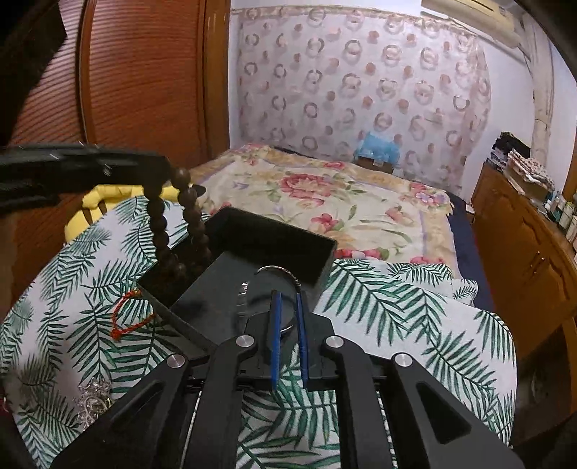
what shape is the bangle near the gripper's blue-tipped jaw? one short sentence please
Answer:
it's a thin round ring.
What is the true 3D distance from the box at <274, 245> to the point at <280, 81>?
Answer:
2033 mm.
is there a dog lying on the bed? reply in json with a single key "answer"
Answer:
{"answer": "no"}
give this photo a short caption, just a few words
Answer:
robot gripper working in a bedroom
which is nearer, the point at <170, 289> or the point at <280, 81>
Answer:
The point at <170, 289>.
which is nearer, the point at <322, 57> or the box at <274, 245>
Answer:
The box at <274, 245>.
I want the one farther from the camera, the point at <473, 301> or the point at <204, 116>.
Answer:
The point at <204, 116>.
